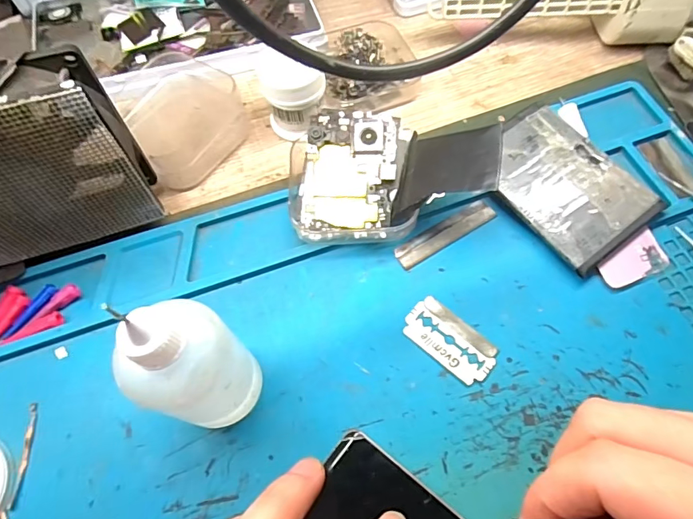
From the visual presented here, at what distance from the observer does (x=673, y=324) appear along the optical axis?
199 mm

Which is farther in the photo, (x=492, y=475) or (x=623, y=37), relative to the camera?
(x=623, y=37)

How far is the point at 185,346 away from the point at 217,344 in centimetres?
1.1

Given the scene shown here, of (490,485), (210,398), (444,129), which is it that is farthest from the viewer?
(444,129)

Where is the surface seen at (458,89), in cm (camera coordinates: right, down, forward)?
(7.0, -10.7, 27.6)

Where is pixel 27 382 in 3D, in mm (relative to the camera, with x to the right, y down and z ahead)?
(-135, 52, 201)

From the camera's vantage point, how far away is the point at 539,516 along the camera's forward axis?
14.8cm

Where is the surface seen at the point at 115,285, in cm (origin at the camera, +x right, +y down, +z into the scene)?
(-10.8, 1.2, 21.7)

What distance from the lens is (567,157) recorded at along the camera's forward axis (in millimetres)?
230

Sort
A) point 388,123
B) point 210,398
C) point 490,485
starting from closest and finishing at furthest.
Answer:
point 210,398
point 490,485
point 388,123

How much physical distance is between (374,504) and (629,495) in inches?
3.36

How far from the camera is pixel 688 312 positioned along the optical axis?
0.202 metres

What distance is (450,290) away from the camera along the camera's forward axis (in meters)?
0.213

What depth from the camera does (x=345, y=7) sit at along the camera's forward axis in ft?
1.029

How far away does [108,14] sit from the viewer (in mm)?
310

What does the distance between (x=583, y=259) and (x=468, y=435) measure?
0.320 feet

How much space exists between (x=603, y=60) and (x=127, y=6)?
1.060 feet

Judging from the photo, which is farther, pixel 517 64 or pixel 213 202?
pixel 517 64

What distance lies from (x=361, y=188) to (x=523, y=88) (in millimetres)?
138

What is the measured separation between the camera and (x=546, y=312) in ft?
0.674

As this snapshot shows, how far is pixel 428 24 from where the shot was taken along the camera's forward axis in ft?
1.003

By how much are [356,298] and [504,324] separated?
70mm

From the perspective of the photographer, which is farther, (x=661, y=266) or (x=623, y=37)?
(x=623, y=37)
